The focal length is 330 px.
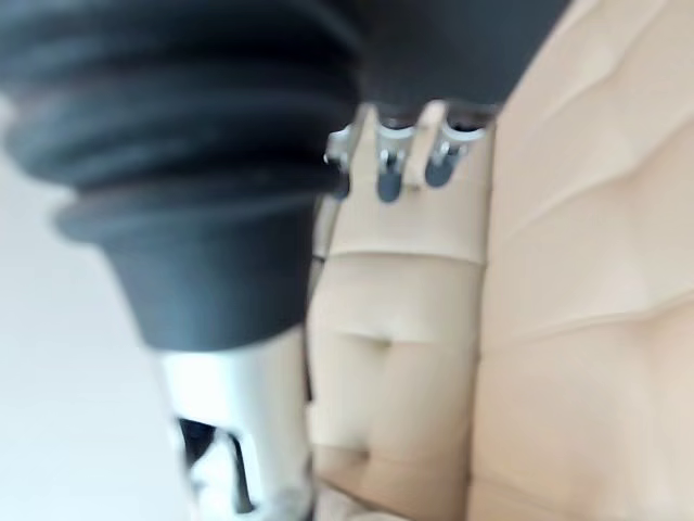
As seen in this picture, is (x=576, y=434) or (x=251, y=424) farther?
(x=576, y=434)

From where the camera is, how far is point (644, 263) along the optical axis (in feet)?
1.036

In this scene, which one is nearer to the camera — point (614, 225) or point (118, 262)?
point (118, 262)

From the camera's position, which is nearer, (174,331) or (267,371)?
(174,331)

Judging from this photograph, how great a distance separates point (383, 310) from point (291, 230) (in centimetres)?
56.1

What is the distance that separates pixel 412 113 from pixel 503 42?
0.022 m

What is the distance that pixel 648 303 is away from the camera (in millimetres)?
302

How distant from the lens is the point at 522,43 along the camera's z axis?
6.4 centimetres

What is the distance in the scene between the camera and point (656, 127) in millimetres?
333

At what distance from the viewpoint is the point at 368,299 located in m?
0.640

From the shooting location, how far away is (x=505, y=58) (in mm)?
67

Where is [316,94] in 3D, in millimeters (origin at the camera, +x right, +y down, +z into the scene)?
(-4, -31, 57)

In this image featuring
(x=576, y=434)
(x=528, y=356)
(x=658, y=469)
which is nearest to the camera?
(x=658, y=469)

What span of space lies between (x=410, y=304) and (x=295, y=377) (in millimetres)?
516

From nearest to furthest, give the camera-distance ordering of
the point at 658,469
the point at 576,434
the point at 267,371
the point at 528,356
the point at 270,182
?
the point at 270,182
the point at 267,371
the point at 658,469
the point at 576,434
the point at 528,356

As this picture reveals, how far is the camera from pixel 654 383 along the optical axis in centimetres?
28.2

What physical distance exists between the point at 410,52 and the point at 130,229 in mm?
64

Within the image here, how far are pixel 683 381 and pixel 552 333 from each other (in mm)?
152

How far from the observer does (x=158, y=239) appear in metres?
0.067

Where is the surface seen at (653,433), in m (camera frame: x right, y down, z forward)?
(0.270, 0.138, 0.272)

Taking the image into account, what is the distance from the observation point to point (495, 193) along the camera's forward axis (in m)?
0.641

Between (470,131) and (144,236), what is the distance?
0.107m

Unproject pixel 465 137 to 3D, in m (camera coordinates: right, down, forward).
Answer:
(0.047, -0.050, 0.121)
